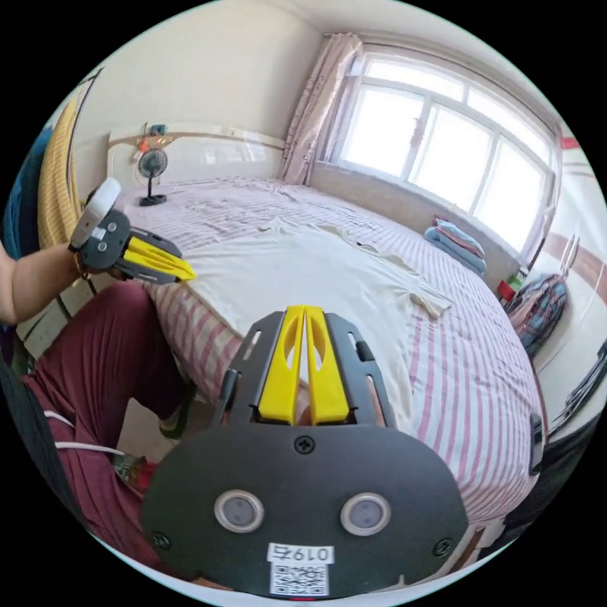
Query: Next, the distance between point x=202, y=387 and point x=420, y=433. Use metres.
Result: 0.456 m
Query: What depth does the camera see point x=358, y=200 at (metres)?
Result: 2.036 m
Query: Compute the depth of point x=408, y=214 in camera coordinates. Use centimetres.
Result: 180.1 cm
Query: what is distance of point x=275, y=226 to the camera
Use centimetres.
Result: 72.9 cm
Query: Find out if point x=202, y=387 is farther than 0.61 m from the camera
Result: No
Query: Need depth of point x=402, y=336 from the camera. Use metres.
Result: 0.352 m
